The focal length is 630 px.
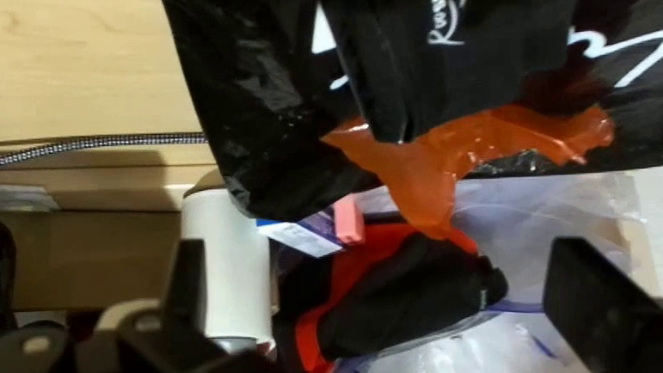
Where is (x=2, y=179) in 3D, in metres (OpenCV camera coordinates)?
(-0.233, -0.005, 0.423)

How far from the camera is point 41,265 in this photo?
446 millimetres

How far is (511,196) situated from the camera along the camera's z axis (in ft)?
1.625

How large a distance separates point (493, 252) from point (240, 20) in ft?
1.138

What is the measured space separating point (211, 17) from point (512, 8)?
12.6 centimetres

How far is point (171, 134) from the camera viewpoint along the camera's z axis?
408 mm

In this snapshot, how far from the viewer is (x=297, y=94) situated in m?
0.311

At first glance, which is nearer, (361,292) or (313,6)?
(313,6)

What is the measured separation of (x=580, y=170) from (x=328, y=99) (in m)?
0.221

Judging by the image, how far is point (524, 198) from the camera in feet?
1.631

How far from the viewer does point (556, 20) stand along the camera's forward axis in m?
0.292

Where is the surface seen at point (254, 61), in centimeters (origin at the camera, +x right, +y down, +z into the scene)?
(-3.5, -5.7, 28.4)

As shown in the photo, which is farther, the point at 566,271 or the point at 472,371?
the point at 472,371

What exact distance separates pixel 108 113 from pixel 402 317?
0.836 ft

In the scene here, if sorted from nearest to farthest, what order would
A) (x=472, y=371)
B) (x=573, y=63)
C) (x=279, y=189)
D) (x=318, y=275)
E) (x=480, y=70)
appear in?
(x=480, y=70) → (x=573, y=63) → (x=279, y=189) → (x=318, y=275) → (x=472, y=371)

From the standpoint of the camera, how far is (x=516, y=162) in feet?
1.465

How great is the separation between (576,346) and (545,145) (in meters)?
0.235

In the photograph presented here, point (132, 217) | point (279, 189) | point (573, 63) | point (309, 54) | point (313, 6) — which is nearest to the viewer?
point (313, 6)

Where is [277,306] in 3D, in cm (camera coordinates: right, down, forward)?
(-4.4, 9.7, 50.8)

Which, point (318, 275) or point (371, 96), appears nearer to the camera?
point (371, 96)

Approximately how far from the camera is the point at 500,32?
28.9 centimetres

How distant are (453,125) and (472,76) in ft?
0.259

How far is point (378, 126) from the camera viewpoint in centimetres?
31.6
